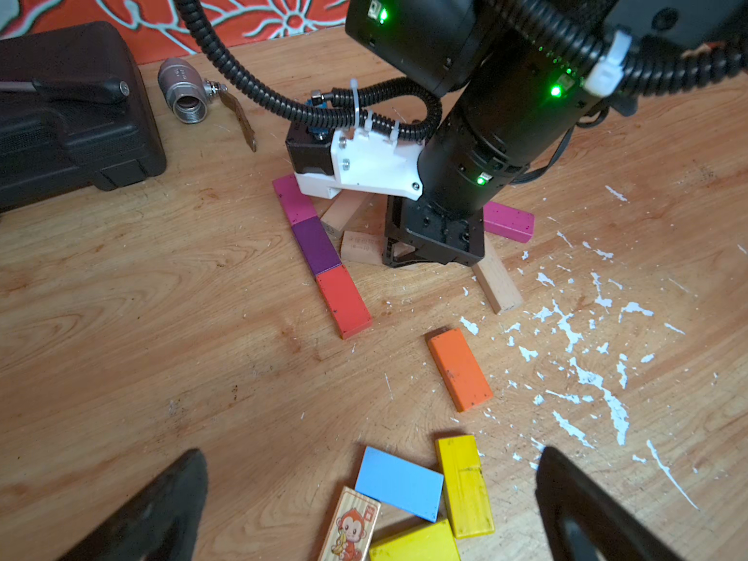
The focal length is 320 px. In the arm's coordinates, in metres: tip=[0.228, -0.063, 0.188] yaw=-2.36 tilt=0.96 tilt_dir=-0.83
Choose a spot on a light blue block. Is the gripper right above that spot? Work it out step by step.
Light blue block: pixel (396, 481)
Spot straight below the gripper: (361, 465)
Offset right in the picture: about 0.025 m
Offset up in the picture: about -0.010 m
Picture right, in the arm's axes = (cos(yaw), sin(yaw)) = (cos(-2.36), sin(-2.36)) = (-0.710, -0.704)
Picture up, in the arm's axes = (-sin(yaw), cos(yaw)) = (0.704, -0.710)
Move = offset right * picture right + offset up * picture up = 0.025 * (-0.710, -0.704) + (-0.010) * (0.704, -0.710) = (-0.025, -0.011) m
New position = tip + move = (0.228, -0.063) + (-0.025, -0.011) = (0.203, -0.074) m
Length of the move = sqrt((-0.025)^2 + (-0.011)^2) = 0.027 m
Lined up (within 0.02 m)? 0.027 >= 0.02, so no
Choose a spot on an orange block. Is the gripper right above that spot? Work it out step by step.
Orange block: pixel (467, 385)
Spot straight below the gripper: (361, 465)
Offset right in the picture: about 0.087 m
Offset up in the picture: about 0.054 m
Picture right, in the arm's axes = (cos(yaw), sin(yaw)) = (cos(-2.36), sin(-2.36)) = (-0.710, -0.704)
Picture up, in the arm's axes = (-sin(yaw), cos(yaw)) = (0.704, -0.710)
Move = offset right * picture right + offset up * picture up = 0.087 * (-0.710, -0.704) + 0.054 * (0.704, -0.710) = (-0.024, -0.100) m
New position = tip + move = (0.228, -0.063) + (-0.024, -0.100) = (0.204, -0.163) m
Length of the move = sqrt((-0.024)^2 + (-0.100)^2) = 0.103 m
Lined up (within 0.02 m)? 0.103 >= 0.02, so no
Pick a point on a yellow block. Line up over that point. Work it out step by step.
Yellow block: pixel (457, 452)
Spot straight below the gripper: (361, 465)
Offset right in the picture: about 0.073 m
Offset up in the picture: about 0.008 m
Picture right, in the arm's axes = (cos(yaw), sin(yaw)) = (cos(-2.36), sin(-2.36)) = (-0.710, -0.704)
Picture up, in the arm's axes = (-sin(yaw), cos(yaw)) = (0.704, -0.710)
Move = offset right * picture right + offset up * picture up = 0.073 * (-0.710, -0.704) + 0.008 * (0.704, -0.710) = (-0.046, -0.057) m
New position = tip + move = (0.228, -0.063) + (-0.046, -0.057) = (0.182, -0.120) m
Length of the move = sqrt((-0.046)^2 + (-0.057)^2) = 0.073 m
Lined up before the move (within 0.02 m)? 0.073 >= 0.02, so no
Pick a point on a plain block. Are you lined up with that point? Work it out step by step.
Plain block: pixel (309, 232)
Spot straight below the gripper: (361, 465)
Offset right in the picture: about -0.052 m
Offset up in the picture: about 0.190 m
Picture right, in the arm's axes = (cos(yaw), sin(yaw)) = (cos(-2.36), sin(-2.36)) = (-0.710, -0.704)
Picture up, in the arm's axes = (-sin(yaw), cos(yaw)) = (0.704, -0.710)
Move = offset right * picture right + offset up * picture up = -0.052 * (-0.710, -0.704) + 0.190 * (0.704, -0.710) = (0.171, -0.098) m
New position = tip + move = (0.228, -0.063) + (0.171, -0.098) = (0.399, -0.161) m
Length of the move = sqrt(0.171^2 + (-0.098)^2) = 0.197 m
Lined up (within 0.02 m)? 0.197 >= 0.02, so no
